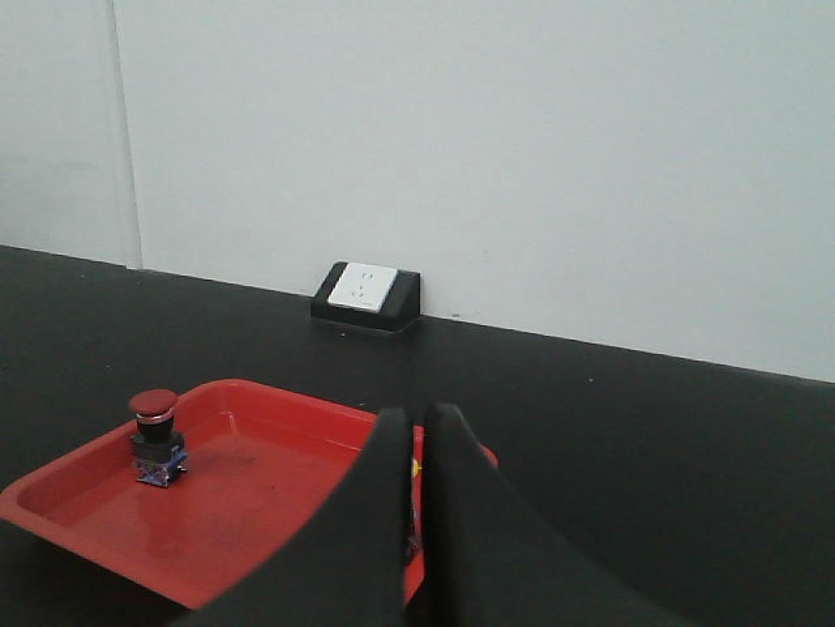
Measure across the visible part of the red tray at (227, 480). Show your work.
True size ~ 26.3 cm
Endpoints: (85, 555), (361, 411)
Size in the image = sqrt((361 - 85)**2 + (555 - 411)**2) = 311 px
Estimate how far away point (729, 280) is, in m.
0.829
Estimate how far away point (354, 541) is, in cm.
7.4
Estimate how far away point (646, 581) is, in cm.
47.1
